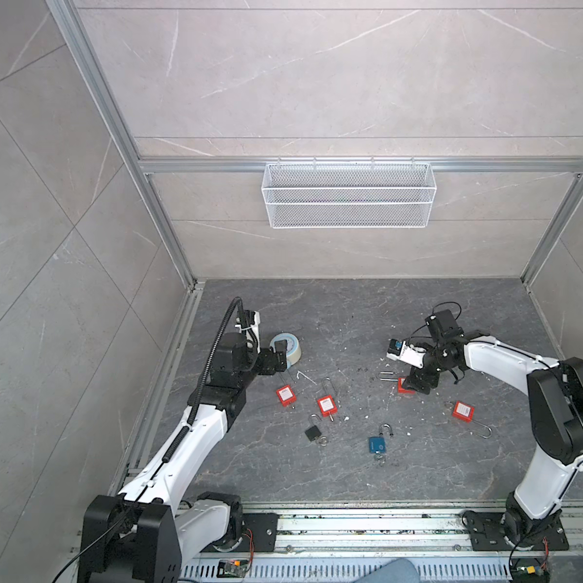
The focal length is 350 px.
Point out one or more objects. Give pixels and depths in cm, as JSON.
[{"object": "white wire mesh basket", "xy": [406, 194], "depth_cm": 91.9}, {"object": "small black padlock", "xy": [313, 432], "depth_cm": 89.3}]
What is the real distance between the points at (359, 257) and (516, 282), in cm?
56.2
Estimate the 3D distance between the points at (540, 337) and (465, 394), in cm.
33.5
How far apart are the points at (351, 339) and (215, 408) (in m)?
0.557
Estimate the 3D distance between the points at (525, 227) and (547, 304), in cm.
27.3
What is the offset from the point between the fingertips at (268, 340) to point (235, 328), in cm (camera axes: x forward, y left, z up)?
-12.2, 4.2, 3.7
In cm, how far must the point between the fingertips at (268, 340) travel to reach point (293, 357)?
14.7
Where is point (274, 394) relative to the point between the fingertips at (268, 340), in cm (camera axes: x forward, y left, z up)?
9.9, 0.5, -15.3
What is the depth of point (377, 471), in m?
0.836
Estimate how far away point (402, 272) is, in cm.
126.6
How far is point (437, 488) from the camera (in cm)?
81.2
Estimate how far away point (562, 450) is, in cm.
49.1
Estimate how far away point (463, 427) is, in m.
0.903
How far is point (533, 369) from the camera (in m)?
0.539
